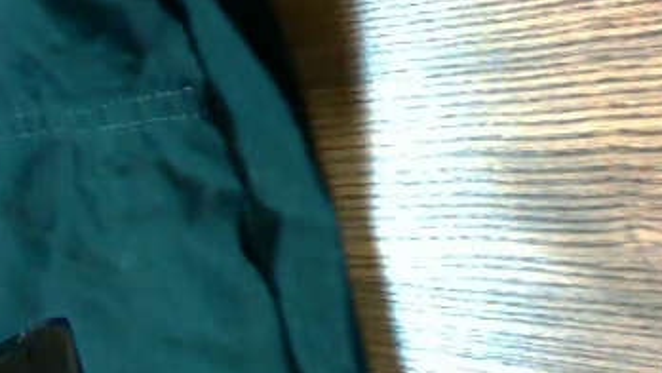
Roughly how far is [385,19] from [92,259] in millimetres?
125

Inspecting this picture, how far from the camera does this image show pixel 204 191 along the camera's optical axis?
0.17 meters

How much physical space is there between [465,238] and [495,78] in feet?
0.13

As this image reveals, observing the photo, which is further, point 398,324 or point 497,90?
point 398,324

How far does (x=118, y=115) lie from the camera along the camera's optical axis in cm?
18.1

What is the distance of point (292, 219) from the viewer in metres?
0.16

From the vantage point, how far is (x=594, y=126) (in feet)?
0.40

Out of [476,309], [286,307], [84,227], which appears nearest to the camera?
[476,309]

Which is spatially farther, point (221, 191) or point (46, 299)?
point (46, 299)

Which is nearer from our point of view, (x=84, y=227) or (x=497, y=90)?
(x=497, y=90)

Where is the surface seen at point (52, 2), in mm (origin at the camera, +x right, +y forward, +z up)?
(-80, 181, 53)

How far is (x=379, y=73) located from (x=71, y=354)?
0.09 metres

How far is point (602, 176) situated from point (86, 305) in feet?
0.55

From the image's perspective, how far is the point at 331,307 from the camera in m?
0.17

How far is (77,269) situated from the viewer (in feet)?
0.69

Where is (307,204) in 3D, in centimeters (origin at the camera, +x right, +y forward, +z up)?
(-0.6, 16.2, -0.4)

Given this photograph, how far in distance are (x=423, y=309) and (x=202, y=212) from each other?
0.07 m

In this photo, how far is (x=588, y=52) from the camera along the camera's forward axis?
11.9 cm

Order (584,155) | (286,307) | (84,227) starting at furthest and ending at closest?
1. (84,227)
2. (286,307)
3. (584,155)

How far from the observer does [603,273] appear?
0.13 m

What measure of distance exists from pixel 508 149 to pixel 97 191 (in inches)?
4.94

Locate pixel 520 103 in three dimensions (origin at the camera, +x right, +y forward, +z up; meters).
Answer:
(0.041, 0.130, 0.018)

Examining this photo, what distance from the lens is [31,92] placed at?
0.649 ft
